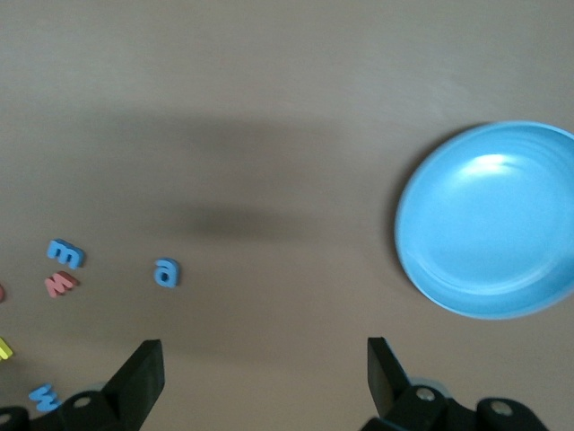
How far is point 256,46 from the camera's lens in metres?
0.33

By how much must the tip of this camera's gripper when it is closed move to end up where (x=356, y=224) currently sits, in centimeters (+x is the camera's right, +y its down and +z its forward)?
(8.2, -5.2, 20.4)

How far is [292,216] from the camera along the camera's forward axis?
37.1 cm

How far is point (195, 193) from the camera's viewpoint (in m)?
0.37

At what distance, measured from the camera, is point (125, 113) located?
355 mm

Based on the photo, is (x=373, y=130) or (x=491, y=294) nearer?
(x=373, y=130)

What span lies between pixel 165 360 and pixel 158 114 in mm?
300

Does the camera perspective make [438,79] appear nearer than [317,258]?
Yes

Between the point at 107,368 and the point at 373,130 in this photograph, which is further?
the point at 107,368

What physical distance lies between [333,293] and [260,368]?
13.8 centimetres

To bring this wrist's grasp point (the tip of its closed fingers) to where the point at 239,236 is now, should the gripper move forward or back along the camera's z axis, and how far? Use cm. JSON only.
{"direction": "forward", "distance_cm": 21.8}

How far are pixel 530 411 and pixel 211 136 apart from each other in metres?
0.33

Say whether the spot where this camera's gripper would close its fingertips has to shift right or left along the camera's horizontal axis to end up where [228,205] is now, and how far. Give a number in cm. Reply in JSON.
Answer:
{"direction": "left", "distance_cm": 5.4}

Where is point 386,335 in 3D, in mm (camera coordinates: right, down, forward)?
(113, 137, 402)

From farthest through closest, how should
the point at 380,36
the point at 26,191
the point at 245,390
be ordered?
the point at 245,390
the point at 26,191
the point at 380,36

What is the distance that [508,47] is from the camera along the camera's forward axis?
1.017 ft

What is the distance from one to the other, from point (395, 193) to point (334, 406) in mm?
280

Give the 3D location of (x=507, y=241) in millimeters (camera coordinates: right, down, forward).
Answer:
(223, 25, 352)

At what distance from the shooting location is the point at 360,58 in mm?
323

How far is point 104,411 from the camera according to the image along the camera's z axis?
0.10 m

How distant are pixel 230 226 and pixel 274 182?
69 mm

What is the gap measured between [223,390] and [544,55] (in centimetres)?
50.2

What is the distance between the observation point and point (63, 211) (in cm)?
39.2

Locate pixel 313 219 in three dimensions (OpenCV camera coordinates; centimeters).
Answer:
(2.6, 0.3, 37.0)

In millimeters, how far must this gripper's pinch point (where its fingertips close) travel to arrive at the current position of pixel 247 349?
281

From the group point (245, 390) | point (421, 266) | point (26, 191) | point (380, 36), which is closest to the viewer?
point (380, 36)

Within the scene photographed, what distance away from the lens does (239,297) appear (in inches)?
15.88
